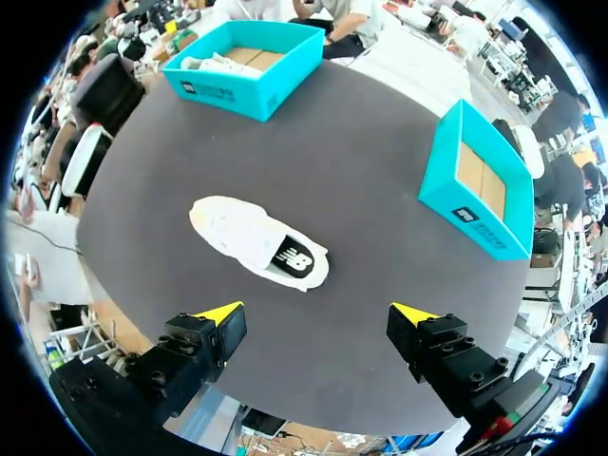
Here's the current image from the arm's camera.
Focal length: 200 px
Of the two, point (x=182, y=332) and point (x=252, y=374), the one nearest the camera is point (x=182, y=332).
Of the two, point (x=366, y=142) and point (x=178, y=236), the one nearest the camera is point (x=178, y=236).
Of the two, point (x=394, y=85) and point (x=258, y=160), the one nearest the camera is point (x=258, y=160).
The distance between the lens and point (x=254, y=397) is 13.4 inches.
